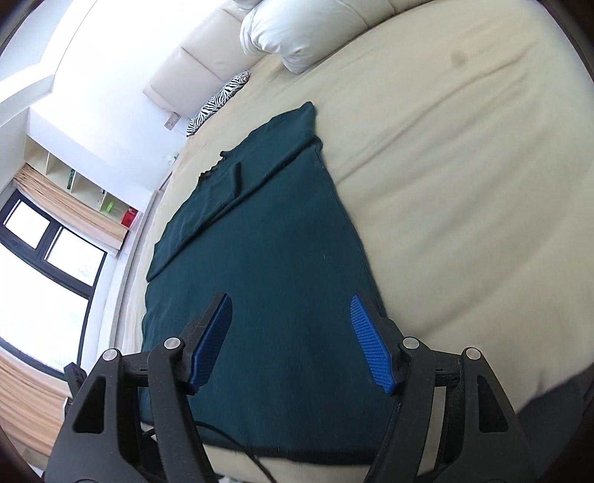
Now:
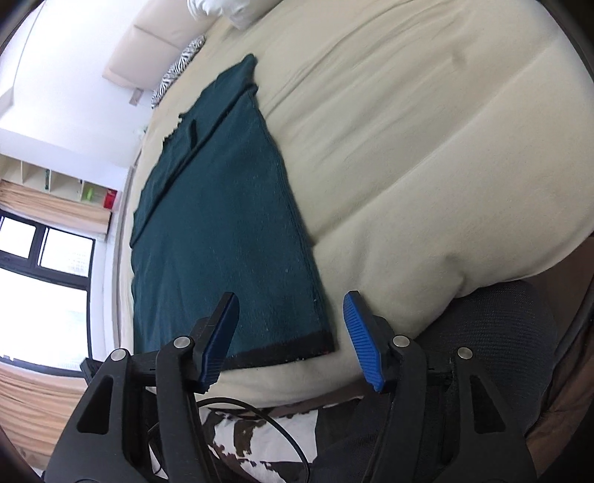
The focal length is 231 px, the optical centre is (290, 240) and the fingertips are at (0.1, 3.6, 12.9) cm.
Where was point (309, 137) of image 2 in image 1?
[398, 222]
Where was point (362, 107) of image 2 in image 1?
[460, 201]
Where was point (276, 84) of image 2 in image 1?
[349, 146]
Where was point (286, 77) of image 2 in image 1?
[361, 140]
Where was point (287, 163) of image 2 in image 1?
[368, 248]
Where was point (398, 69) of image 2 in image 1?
[494, 161]
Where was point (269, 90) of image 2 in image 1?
[339, 150]
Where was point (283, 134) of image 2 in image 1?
[362, 210]
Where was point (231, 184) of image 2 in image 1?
[291, 256]
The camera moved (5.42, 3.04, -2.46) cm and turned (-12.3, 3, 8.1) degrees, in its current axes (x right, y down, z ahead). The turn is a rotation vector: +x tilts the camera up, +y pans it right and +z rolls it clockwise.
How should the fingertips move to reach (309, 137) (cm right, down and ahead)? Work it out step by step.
In image 1: (398, 222)
Lens distortion: too large to triangulate
Depth by eye ~ 19.0 cm
Right of the camera ~ 1.7 cm
Down from the camera ~ -9.2 cm
From the fingertips = (right, down, depth) - fingertips = (1.7, -9.2, 19.0) - (0.1, 3.6, 12.9) = (1.6, -12.8, 6.1) cm
Between the fingers? no
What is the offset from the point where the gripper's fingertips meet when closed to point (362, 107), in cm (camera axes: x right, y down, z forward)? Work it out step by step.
In image 1: (460, 201)
Lens distortion: too large to triangulate
Depth by eye ~ 15.5 cm
Right of the camera ~ 5.7 cm
Down from the camera ~ -10.6 cm
From the fingertips = (right, down, depth) - fingertips = (5.7, -10.6, 15.5) - (0.1, 3.6, 12.9) = (5.6, -14.2, 2.6) cm
Between the fingers? no
